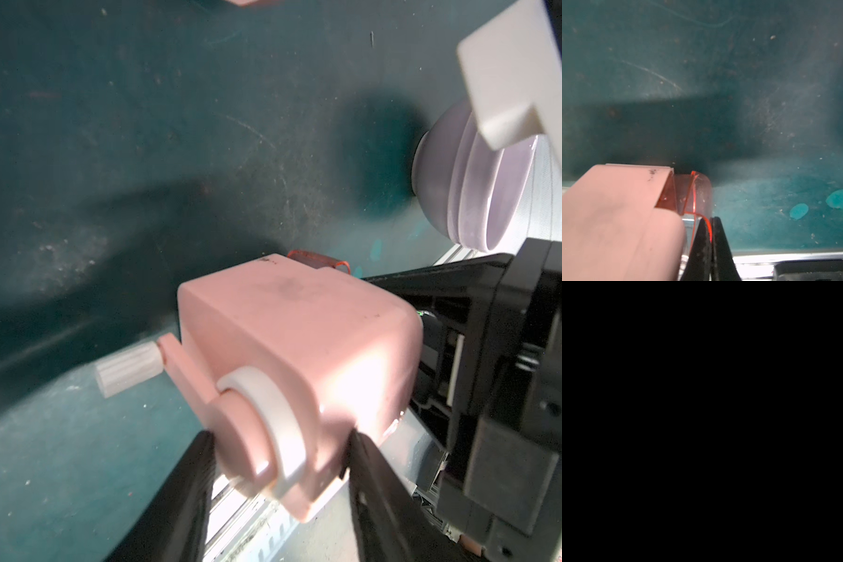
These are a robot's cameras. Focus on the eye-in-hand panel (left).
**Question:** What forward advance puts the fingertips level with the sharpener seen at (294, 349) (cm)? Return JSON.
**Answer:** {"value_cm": 0.6}

